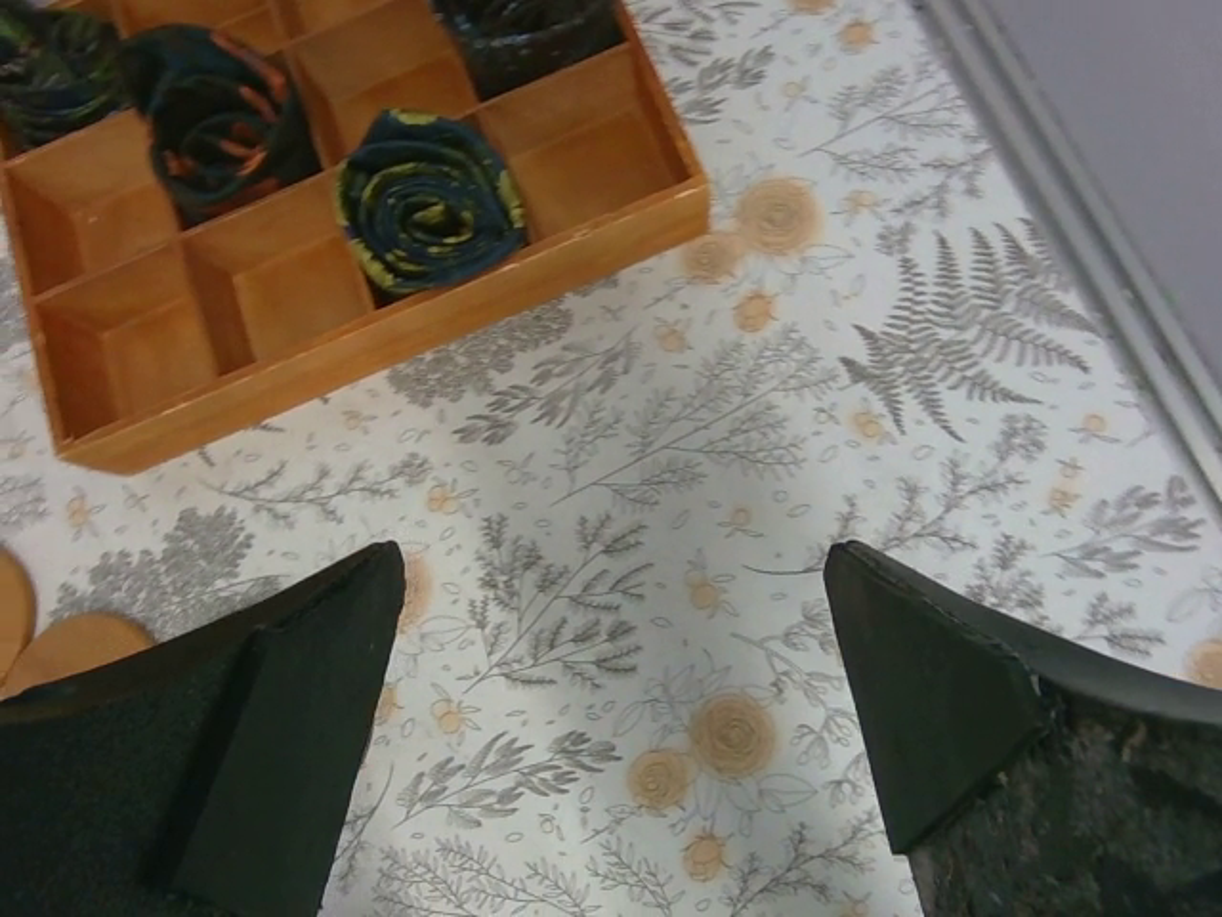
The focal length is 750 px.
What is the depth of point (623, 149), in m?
0.410
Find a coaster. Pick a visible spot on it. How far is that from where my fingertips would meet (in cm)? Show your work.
Where the fingertips would meet: at (614, 560), depth ≈ 14.9 cm
Coaster: at (79, 644), depth ≈ 38.4 cm
Forward = object depth − fingertip depth = 38.4 − 14.9 = 23.5 cm
Right of the fingertips ≈ -27.9 cm
Down from the fingertips ≈ 7.4 cm
Distance = √(forward² + right² + down²) = √(23.5² + (-27.9)² + 7.4²) = 37.2 cm
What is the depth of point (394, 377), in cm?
40.2
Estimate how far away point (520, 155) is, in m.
0.414
